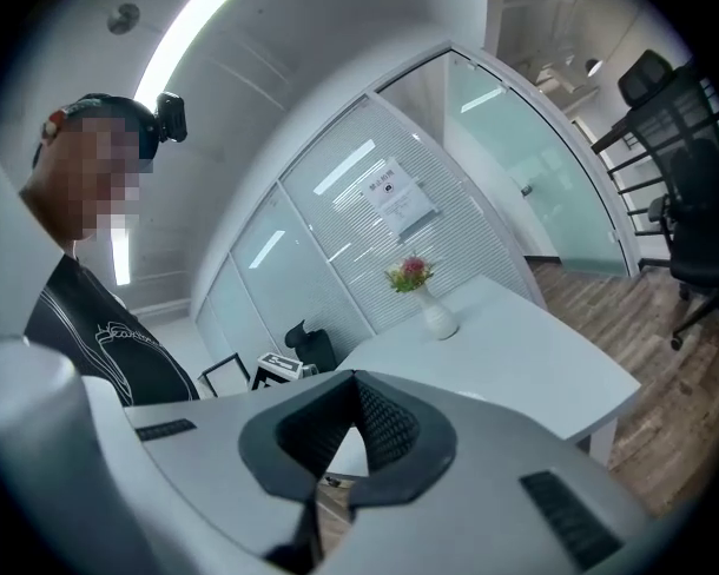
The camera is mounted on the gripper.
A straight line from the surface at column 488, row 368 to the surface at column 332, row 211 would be 132.0cm long.
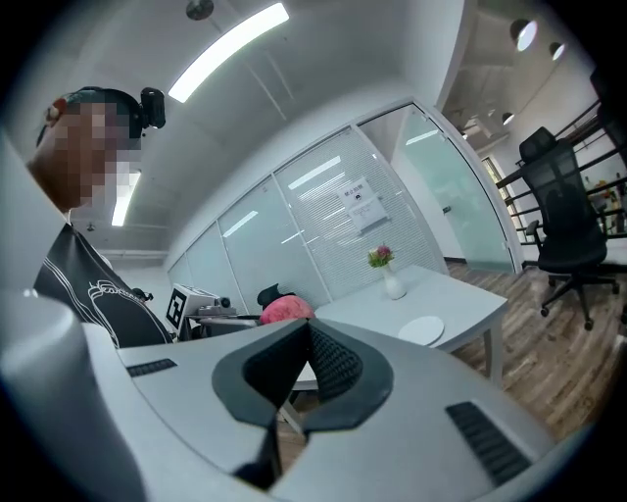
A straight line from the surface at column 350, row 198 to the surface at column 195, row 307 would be 144.3cm long.
